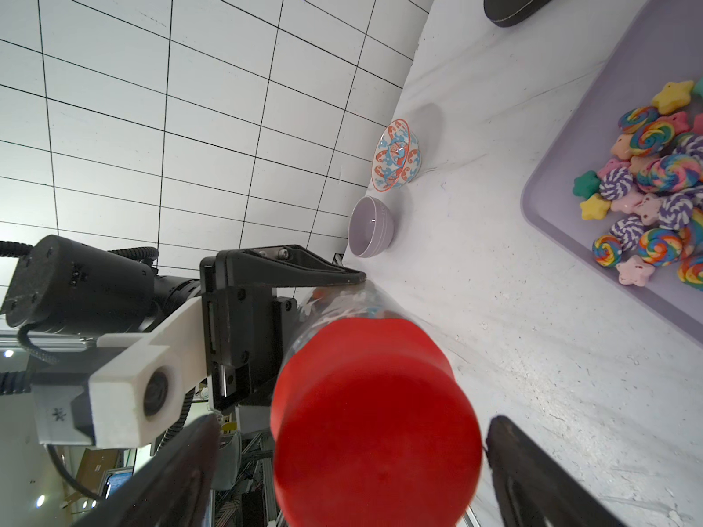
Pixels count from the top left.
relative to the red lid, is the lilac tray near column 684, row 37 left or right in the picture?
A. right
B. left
A

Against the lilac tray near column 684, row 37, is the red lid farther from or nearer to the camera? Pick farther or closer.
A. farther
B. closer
B

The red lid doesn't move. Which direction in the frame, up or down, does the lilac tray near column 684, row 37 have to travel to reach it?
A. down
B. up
A

